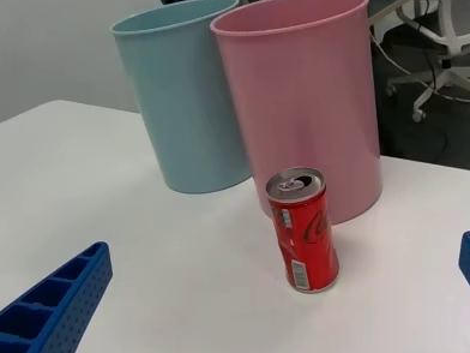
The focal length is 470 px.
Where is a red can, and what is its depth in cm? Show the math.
Location: (299, 205)
Edge pixels: (292, 168), (313, 291)
Apparent size = sqrt((313 - 292)^2 + (291 - 168)^2) = 125 px
Physical size ≈ 11.1 cm
Depth = focal length * physical size / apparent size = 470 * 11.1 / 125 = 41.7 cm
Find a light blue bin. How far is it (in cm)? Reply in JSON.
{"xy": [179, 78], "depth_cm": 54.4}
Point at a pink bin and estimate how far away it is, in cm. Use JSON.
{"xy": [306, 81], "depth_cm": 43.8}
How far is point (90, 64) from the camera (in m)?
1.761
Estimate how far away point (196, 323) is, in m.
0.415
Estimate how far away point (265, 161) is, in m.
0.494
